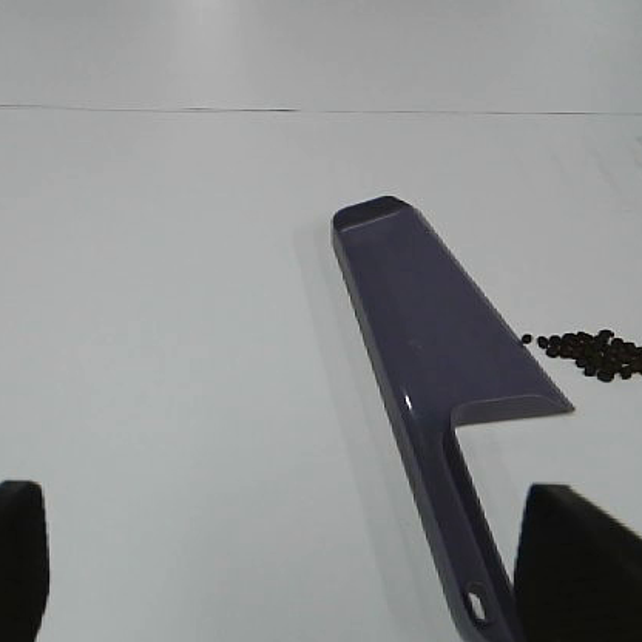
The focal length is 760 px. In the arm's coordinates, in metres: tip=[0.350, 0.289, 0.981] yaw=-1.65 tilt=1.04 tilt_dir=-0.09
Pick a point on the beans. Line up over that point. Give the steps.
Beans: pixel (621, 355)
Spot straight below the gripper: below the picture
Gap right in the picture ~ 0.180 m
Gap up in the picture ~ 0.189 m
Picture right, in the arm's axes = (cos(yaw), sin(yaw)) = (cos(-1.65), sin(-1.65)) = (-0.079, -0.997)
Picture up, in the arm's axes = (-sin(yaw), cos(yaw)) = (0.997, -0.079)
Move = gap right * picture right + gap up * picture up = 0.180 * (-0.079, -0.997) + 0.189 * (0.997, -0.079) = (0.174, -0.194) m
New position = tip + move = (0.350, 0.289) + (0.174, -0.194) = (0.524, 0.095) m
Length of the move = sqrt(0.174**2 + (-0.194)**2) = 0.261 m
Lined up to begin with (within 0.02 m)? 0.261 >= 0.02, so no
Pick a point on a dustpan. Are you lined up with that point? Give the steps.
Dustpan: pixel (434, 332)
Spot straight below the gripper: below the picture
Gap right in the picture ~ 0.084 m
Gap up in the picture ~ 0.200 m
Picture right, in the arm's axes = (cos(yaw), sin(yaw)) = (cos(-1.65), sin(-1.65)) = (-0.079, -0.997)
Picture up, in the arm's axes = (-sin(yaw), cos(yaw)) = (0.997, -0.079)
Move = gap right * picture right + gap up * picture up = 0.084 * (-0.079, -0.997) + 0.200 * (0.997, -0.079) = (0.193, -0.100) m
New position = tip + move = (0.350, 0.289) + (0.193, -0.100) = (0.543, 0.189) m
Length of the move = sqrt(0.193**2 + (-0.100)**2) = 0.217 m
Lined up (within 0.02 m)? 0.217 >= 0.02, so no
